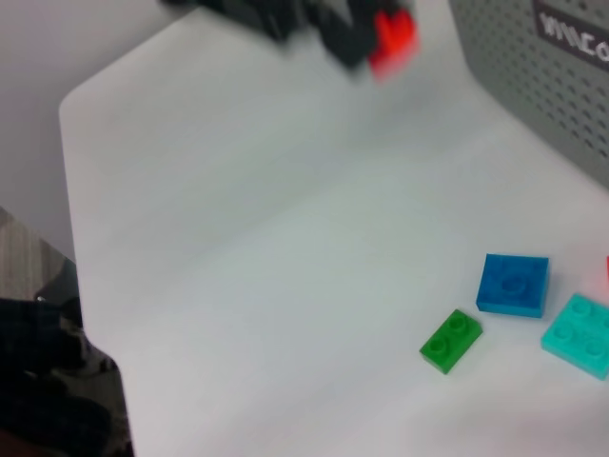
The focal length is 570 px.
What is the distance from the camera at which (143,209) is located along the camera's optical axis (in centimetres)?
49.7

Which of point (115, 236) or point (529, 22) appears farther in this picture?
point (115, 236)

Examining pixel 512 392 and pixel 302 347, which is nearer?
pixel 512 392

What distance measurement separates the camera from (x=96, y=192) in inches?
21.43

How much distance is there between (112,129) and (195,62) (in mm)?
111

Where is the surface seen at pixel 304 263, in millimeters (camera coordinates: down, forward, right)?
(22, 386, -5)

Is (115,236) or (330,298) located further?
(115,236)

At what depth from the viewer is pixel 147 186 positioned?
515mm

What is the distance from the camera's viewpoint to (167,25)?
706 mm

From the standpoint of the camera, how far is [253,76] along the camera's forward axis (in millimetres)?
546

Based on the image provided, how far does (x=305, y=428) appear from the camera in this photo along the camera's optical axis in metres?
0.316

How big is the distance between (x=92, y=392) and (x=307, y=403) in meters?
1.118

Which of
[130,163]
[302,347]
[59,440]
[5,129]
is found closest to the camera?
[302,347]

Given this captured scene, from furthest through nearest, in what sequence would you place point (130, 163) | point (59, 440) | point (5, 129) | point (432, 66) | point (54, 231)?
point (59, 440) > point (54, 231) > point (5, 129) > point (130, 163) > point (432, 66)

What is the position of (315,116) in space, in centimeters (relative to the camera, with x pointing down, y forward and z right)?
(-9.3, 47.2, 0.4)

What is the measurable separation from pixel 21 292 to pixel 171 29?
131.8 centimetres

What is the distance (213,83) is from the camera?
0.571m

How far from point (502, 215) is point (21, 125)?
61.7 cm

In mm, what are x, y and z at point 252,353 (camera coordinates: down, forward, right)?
(77, 360, -36)

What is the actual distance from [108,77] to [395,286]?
488mm

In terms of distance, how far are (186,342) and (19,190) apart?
51.0cm

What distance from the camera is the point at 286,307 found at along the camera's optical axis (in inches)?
14.57

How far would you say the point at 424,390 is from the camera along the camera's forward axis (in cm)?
30.0
